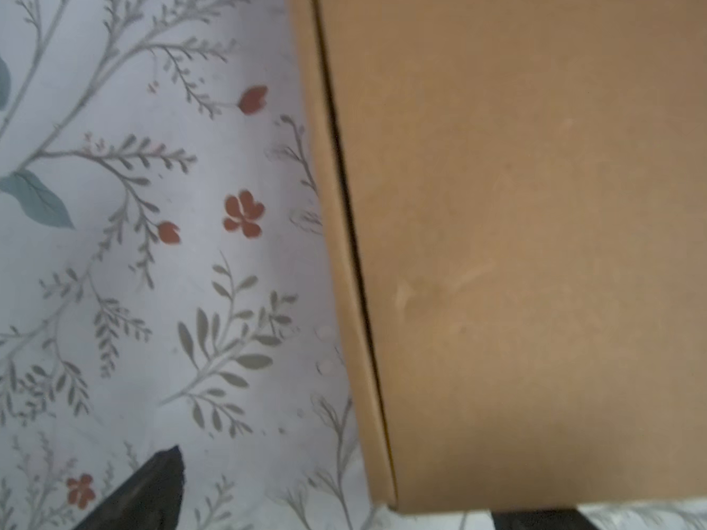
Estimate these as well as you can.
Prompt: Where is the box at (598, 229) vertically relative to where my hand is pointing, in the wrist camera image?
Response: up by 6.4 cm

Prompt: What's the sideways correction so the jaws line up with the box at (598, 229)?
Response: right by 4.9 cm

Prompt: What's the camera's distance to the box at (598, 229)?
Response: around 6.7 cm

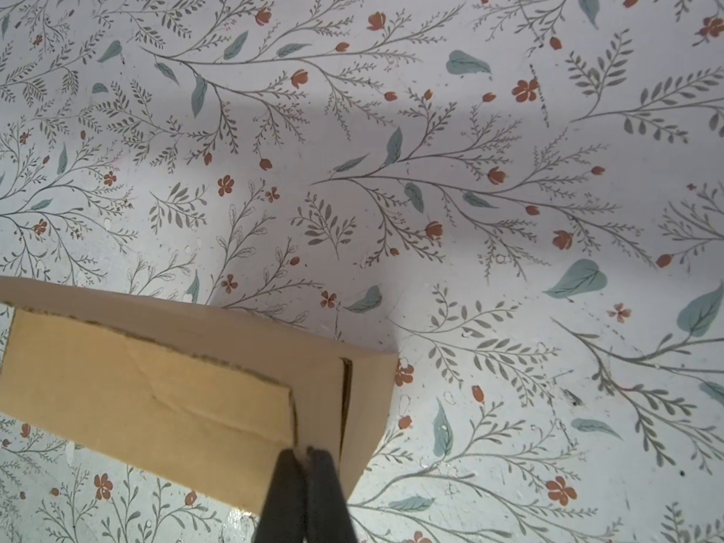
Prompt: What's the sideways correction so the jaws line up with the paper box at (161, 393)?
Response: left by 5.5 cm

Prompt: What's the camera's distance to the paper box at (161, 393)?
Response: around 14.9 cm

